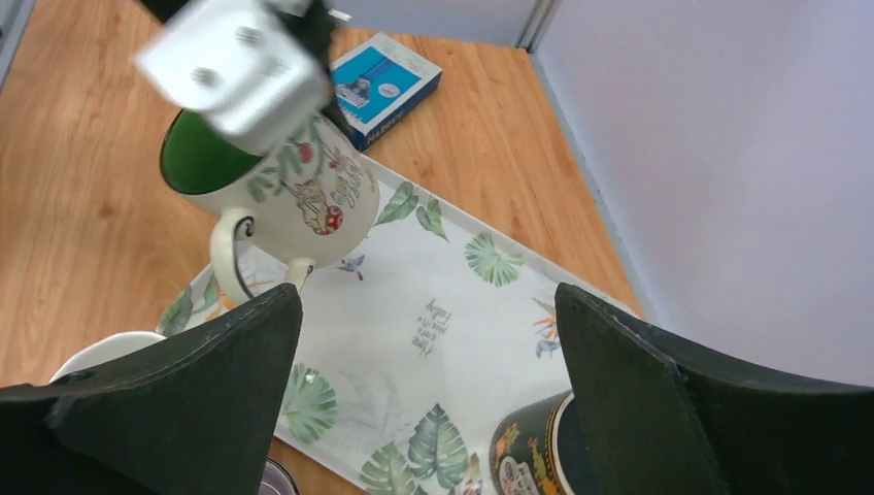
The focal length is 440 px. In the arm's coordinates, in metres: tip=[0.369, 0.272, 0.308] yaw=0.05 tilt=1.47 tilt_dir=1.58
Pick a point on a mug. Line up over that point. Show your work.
Mug: at (293, 198)
Where the gripper would land: (318, 441)
Gap right in the picture ≈ -0.051 m
Gap up in the picture ≈ 0.102 m
Picture right, in the arm's axes = (cos(yaw), sin(yaw)) = (cos(0.05), sin(0.05)) = (0.999, 0.050)
Picture up, in the arm's axes = (-sin(yaw), cos(yaw)) = (-0.050, 0.999)
Move = gap right * picture right + gap up * picture up = -0.051 * (0.999, 0.050) + 0.102 * (-0.050, 0.999) = (-0.056, 0.099) m
Target = tip + move = (0.369, 0.272) + (-0.056, 0.099) = (0.313, 0.371) m
Length of the move = sqrt((-0.056)^2 + 0.099^2) = 0.114 m
Lined up before moving (within 0.02 m)? 0.114 >= 0.02, so no
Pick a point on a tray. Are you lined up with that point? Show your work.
Tray: at (429, 348)
Where the gripper would land: (318, 441)
Gap right in the picture ≈ 0.096 m
Gap up in the picture ≈ 0.091 m
Picture right, in the arm's axes = (cos(yaw), sin(yaw)) = (cos(0.05), sin(0.05)) = (0.999, 0.050)
Picture up, in the arm's axes = (-sin(yaw), cos(yaw)) = (-0.050, 0.999)
Move = gap right * picture right + gap up * picture up = 0.096 * (0.999, 0.050) + 0.091 * (-0.050, 0.999) = (0.091, 0.096) m
Target = tip + move = (0.369, 0.272) + (0.091, 0.096) = (0.460, 0.368) m
Length of the move = sqrt(0.091^2 + 0.096^2) = 0.132 m
Lined up (within 0.02 m)? 0.132 >= 0.02, so no
